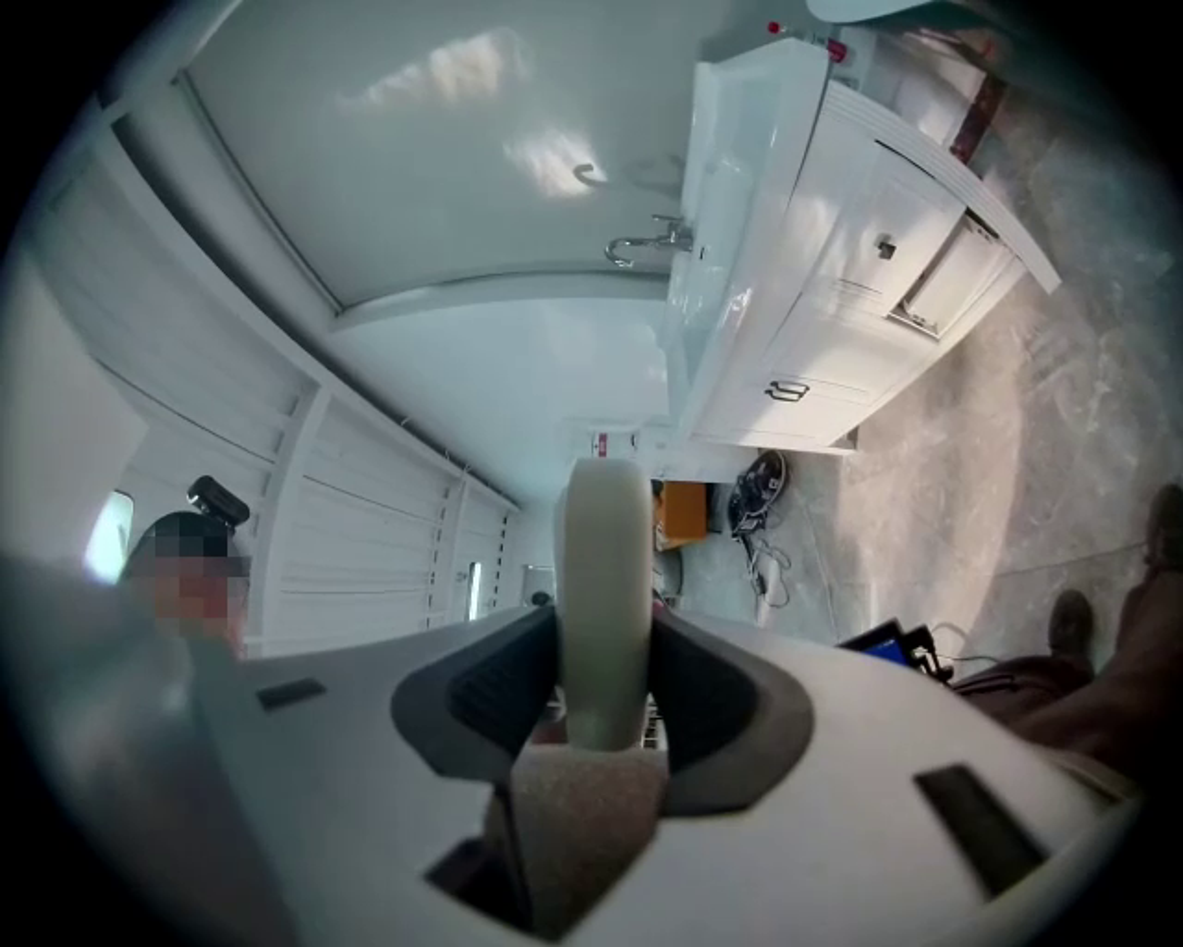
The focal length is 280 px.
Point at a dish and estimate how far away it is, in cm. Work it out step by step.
Position in the image: (605, 555)
Opposite edges: (555, 603), (652, 604)
Span in pixels = √((652 - 555)² + (604 - 603)²) = 97 px
Actual span ≈ 3.3 cm
Distance = focal length · actual span / span in pixels = 280 · 3.3 / 97 = 9.5 cm
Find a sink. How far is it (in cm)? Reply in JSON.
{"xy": [732, 276], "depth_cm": 39.5}
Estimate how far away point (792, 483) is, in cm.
134.1
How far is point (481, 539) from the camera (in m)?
3.768
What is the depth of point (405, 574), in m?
2.249
